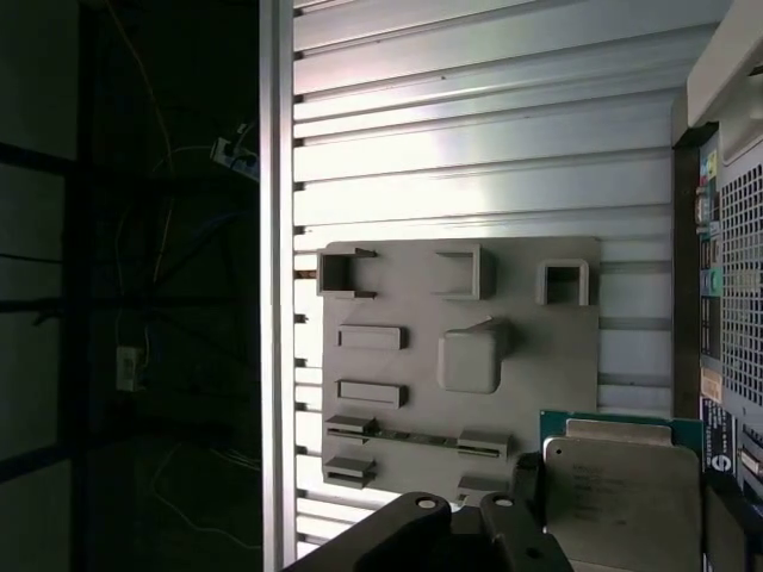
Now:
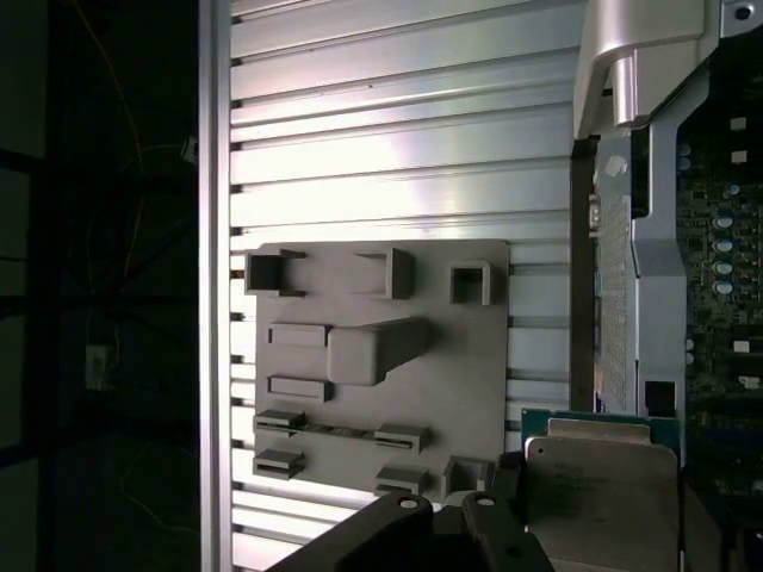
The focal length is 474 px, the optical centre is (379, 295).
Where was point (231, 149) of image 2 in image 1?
[294, 145]
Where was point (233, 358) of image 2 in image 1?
[296, 361]
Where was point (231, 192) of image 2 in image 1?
[294, 189]
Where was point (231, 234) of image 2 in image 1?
[294, 233]
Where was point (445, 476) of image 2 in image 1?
hidden
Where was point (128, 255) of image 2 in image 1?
[157, 257]
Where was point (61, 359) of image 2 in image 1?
[92, 360]
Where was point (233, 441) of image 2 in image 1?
[296, 447]
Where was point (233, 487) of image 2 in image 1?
[297, 495]
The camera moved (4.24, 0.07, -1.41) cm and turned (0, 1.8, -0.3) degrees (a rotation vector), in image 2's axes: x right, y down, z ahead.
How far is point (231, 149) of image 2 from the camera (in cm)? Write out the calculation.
Same point in image 1: (294, 145)
Lens distortion: small
Without the rotation = (294, 145) rotated by (0, -1.8, 0.3) degrees = (279, 144)
Disparity in x = 279 − 231 = 48 px
Pixels from centre = 279 − 379 = -100 px
Depth = (focal length × move right − pixels from centre × move ahead) ÷ disparity = (474 × 4.24 − (-100) × (-1.41)) ÷ 48 = (2009.76 − 141) ÷ 48 = 1868.76 ÷ 48 = 38.9 cm
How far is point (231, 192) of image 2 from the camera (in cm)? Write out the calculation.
Same point in image 1: (294, 189)
Lens distortion: small
Without the rotation = (294, 189) rotated by (0, -1.8, 0.3) degrees = (279, 188)
Disparity in x = 279 − 231 = 48 px
Pixels from centre = 279 − 379 = -100 px
Depth = (focal length × move right − pixels from centre × move ahead) ÷ disparity = (474 × 4.24 − (-100) × (-1.41)) ÷ 48 = (2009.76 − 141) ÷ 48 = 1868.76 ÷ 48 = 38.9 cm
